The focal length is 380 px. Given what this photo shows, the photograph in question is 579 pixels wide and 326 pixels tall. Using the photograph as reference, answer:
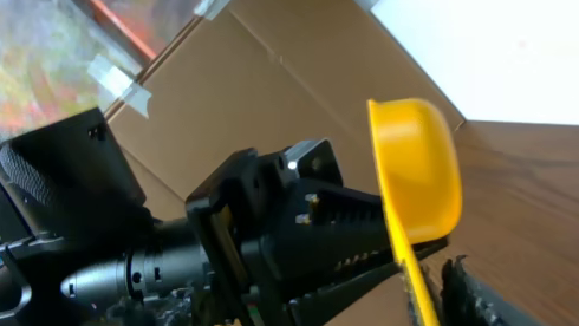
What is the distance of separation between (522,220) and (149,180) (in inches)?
29.20

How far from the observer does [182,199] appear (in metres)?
0.890

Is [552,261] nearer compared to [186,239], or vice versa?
[186,239]

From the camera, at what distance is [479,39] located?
62.1cm

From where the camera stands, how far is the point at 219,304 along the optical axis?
17.8cm

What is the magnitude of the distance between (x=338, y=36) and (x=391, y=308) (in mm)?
594

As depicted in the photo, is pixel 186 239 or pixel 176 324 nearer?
pixel 176 324

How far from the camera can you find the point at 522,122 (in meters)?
0.699

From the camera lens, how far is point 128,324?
0.649 ft

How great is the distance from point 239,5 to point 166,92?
0.251 meters

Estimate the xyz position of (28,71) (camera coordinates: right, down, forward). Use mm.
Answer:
(-554, -195, 847)

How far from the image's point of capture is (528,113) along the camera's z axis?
2.166 ft

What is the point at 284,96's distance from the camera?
88.1 cm

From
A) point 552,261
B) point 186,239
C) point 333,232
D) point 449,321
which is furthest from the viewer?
point 552,261

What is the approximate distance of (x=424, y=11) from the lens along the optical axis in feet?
2.275

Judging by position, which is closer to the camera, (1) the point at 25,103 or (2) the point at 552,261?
(2) the point at 552,261

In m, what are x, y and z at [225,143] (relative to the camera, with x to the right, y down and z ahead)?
(-0.145, -0.044, 0.882)

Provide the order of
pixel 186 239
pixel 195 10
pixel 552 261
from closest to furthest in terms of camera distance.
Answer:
pixel 186 239 < pixel 552 261 < pixel 195 10

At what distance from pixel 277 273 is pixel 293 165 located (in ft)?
0.261

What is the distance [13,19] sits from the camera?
0.835 m

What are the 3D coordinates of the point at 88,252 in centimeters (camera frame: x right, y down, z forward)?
(-10.7, 4.8, 20.9)

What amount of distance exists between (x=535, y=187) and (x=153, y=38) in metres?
0.790
